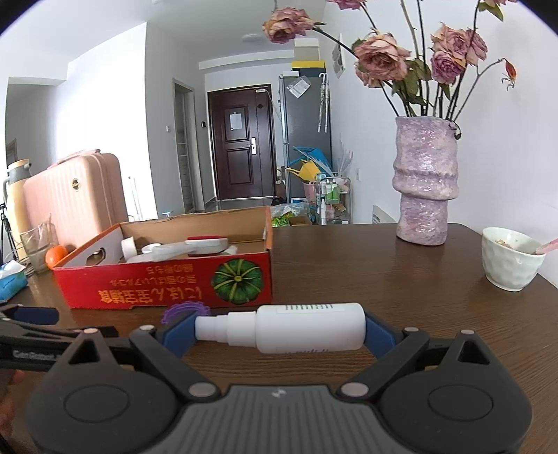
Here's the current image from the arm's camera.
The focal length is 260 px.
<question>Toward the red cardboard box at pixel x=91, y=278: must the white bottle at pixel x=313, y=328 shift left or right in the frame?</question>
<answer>left</answer>
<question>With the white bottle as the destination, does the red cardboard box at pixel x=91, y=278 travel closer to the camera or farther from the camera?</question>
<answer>closer</answer>
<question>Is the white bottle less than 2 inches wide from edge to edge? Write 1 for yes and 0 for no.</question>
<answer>1</answer>
